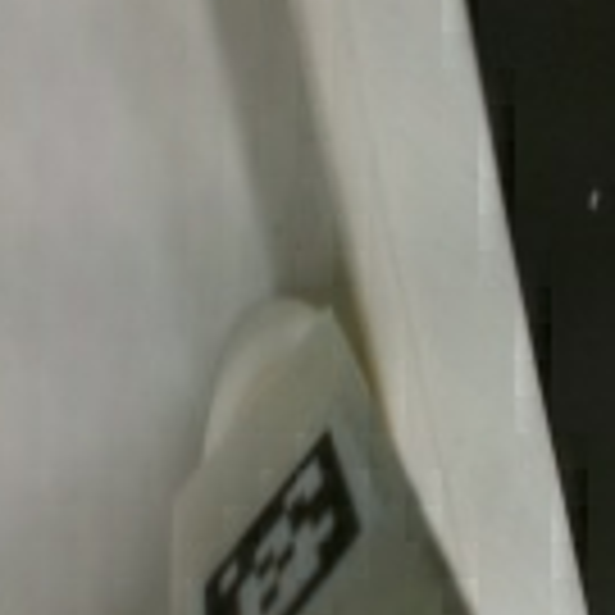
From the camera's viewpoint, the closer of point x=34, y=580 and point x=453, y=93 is point x=453, y=93.
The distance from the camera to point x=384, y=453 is 0.099 metres.
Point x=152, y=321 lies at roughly 0.151 metres from the camera.
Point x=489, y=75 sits 0.156 metres from the camera.
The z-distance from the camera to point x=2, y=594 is 0.152 metres.
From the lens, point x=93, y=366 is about 0.151 metres away.
